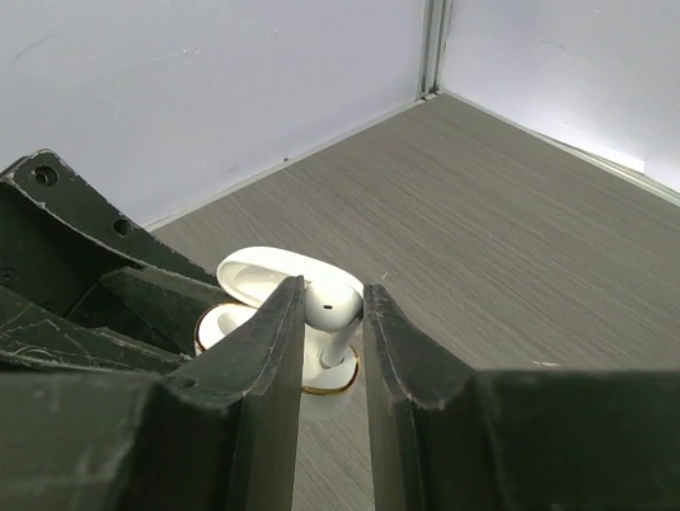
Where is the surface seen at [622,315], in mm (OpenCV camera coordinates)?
(290, 62, 510)

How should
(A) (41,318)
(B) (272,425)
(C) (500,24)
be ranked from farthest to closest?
(C) (500,24), (A) (41,318), (B) (272,425)

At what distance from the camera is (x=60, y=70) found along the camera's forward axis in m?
0.518

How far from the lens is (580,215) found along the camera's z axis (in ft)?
2.034

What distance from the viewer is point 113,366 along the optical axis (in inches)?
6.05

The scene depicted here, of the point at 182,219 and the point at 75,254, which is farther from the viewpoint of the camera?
the point at 182,219

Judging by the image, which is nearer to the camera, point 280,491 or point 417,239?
point 280,491

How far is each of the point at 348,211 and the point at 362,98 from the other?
0.280 metres

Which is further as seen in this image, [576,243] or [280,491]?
[576,243]

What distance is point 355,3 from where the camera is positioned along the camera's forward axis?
0.706m

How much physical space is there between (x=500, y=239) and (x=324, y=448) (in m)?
0.322

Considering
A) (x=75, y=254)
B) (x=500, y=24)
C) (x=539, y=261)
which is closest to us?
(x=75, y=254)

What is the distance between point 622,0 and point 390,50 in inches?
13.11

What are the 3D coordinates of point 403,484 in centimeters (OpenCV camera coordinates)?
(0.8, 2.8, 6.1)

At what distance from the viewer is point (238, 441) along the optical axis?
55mm

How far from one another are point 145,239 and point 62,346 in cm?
4.9

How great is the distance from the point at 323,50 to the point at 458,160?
25.4 cm

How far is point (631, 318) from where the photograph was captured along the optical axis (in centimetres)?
50.8

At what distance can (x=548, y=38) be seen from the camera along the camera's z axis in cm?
70.9

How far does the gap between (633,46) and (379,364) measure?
0.716 meters

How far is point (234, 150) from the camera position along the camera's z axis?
71.6 cm

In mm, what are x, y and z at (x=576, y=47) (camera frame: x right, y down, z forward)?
(333, -293, 684)

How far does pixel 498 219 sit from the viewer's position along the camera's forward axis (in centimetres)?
61.7
